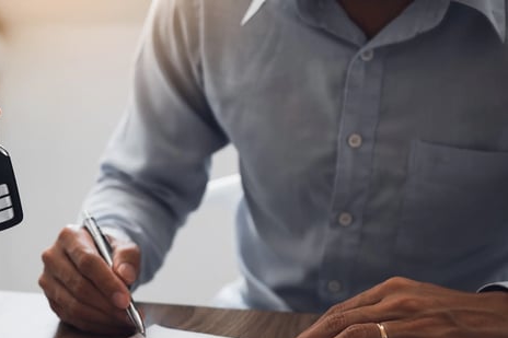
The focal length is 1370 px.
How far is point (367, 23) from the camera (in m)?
1.340
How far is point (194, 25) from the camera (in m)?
1.465
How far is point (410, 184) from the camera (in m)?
1.343
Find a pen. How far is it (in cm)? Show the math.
Pixel: (110, 261)
Edges: (84, 211), (145, 335)
Apparent span = sqrt((145 - 84)^2 + (335 - 211)^2) = 138 px
True span: about 12.8 cm
Depth = focal length * true span / apparent span = 1370 * 12.8 / 138 = 127.1 cm
